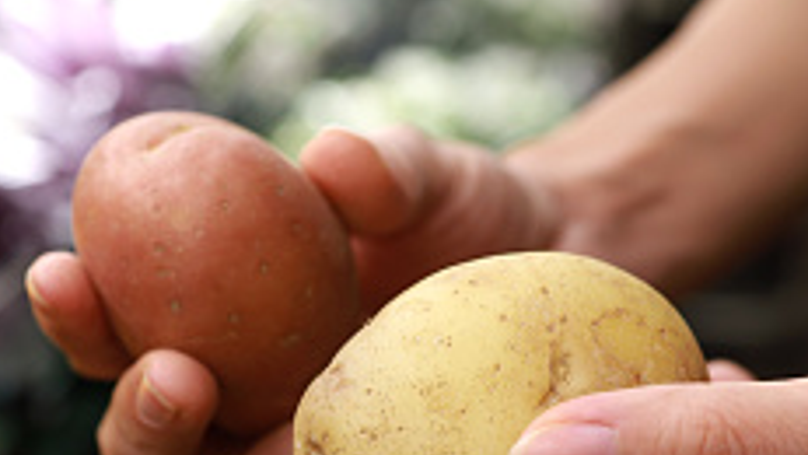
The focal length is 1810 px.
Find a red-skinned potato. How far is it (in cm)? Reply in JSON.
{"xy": [218, 257], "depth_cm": 38.1}
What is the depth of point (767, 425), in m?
0.289
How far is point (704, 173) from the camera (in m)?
0.487
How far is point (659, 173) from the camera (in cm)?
48.0
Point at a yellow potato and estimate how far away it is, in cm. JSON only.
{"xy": [463, 428], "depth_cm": 32.6}
